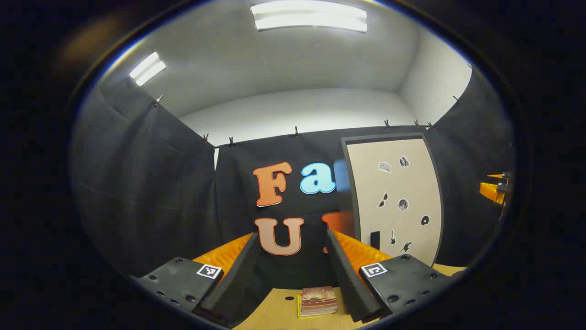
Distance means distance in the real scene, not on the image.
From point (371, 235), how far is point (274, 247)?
640 mm

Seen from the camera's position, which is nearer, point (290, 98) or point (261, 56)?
point (261, 56)

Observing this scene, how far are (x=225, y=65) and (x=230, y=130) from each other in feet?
3.526

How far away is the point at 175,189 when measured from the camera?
23.77 inches

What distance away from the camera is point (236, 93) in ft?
6.299

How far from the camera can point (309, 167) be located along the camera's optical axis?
94.7cm

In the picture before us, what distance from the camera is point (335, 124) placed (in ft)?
5.527

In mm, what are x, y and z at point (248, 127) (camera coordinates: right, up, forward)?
(-563, 573, 1776)

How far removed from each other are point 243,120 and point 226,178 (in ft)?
3.808

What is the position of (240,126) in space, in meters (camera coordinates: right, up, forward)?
(-0.685, 0.600, 1.791)

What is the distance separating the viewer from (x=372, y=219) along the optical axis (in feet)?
1.288

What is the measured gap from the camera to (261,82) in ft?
5.861

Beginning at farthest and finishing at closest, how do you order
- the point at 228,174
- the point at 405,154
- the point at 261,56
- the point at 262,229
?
the point at 261,56
the point at 228,174
the point at 262,229
the point at 405,154

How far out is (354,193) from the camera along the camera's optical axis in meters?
0.443

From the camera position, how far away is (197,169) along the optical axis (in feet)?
2.718

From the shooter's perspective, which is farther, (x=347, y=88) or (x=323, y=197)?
(x=347, y=88)

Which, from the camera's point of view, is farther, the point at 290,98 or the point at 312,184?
the point at 290,98

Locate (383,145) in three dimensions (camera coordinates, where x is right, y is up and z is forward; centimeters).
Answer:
(35.1, 9.0, 47.7)

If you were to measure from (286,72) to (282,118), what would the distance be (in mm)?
800

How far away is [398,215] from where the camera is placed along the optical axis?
1.178 feet

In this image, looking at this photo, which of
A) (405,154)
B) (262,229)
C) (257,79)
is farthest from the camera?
(257,79)

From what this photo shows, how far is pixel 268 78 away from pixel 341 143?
186.8 cm

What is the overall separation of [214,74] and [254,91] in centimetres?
72.5
